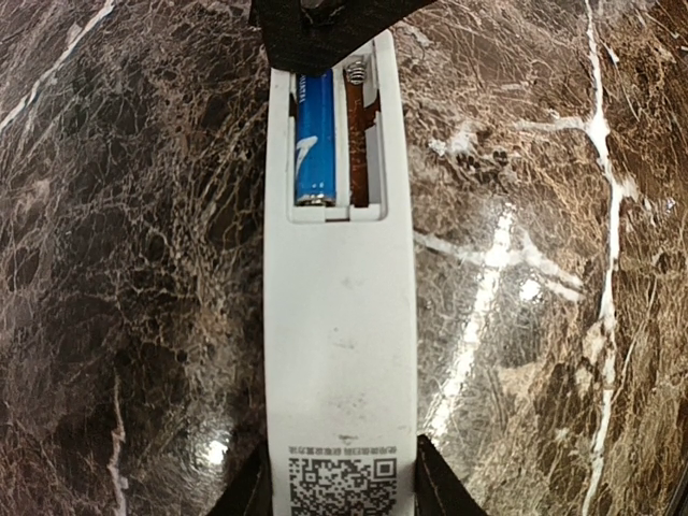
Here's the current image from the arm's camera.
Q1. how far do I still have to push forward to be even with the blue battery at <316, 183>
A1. About 1.0 inches, forward only.

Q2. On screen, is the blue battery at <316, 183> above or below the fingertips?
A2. The blue battery at <316, 183> appears above the fingertips in the photo.

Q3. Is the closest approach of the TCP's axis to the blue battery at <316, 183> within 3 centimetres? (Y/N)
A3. N

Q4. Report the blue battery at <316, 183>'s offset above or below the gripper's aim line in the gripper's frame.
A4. Go 2.7 inches up.

